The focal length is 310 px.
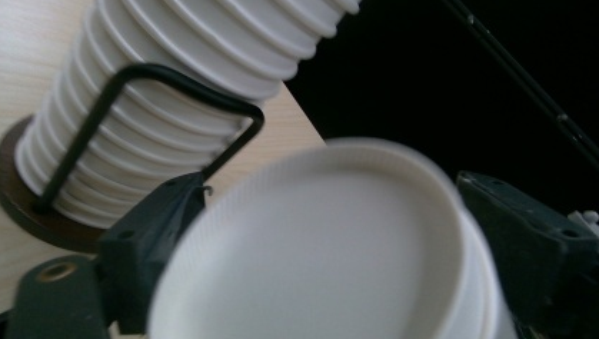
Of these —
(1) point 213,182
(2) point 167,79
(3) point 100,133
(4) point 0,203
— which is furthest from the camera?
(1) point 213,182

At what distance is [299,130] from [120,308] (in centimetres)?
44.5

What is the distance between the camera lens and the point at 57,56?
0.243 metres

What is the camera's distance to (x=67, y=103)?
137mm

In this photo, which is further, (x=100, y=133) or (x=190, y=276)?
(x=100, y=133)

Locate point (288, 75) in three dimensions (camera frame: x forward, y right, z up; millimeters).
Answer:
(141, -5, 43)

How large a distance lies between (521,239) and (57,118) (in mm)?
181

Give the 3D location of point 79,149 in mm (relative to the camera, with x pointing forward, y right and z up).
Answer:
(133, -95, 9)

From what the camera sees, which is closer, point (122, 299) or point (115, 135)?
point (122, 299)

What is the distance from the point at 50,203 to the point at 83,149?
0.162 ft

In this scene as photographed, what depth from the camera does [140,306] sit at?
0.221 feet

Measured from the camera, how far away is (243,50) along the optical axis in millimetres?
118

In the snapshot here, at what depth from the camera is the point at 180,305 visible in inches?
2.82

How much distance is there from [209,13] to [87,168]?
96mm

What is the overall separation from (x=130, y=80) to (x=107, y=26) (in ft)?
0.075

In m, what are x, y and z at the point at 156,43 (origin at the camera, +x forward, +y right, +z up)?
(0.113, -0.052, 0.046)

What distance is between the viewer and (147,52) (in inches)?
4.50

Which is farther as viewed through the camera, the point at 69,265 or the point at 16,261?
the point at 16,261

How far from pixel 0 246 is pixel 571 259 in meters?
0.221

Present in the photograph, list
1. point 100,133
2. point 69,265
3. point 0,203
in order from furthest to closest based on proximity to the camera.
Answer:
point 0,203 → point 100,133 → point 69,265

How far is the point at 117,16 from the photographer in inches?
4.48

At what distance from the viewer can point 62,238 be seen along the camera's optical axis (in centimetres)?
16.4

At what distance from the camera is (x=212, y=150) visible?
163mm
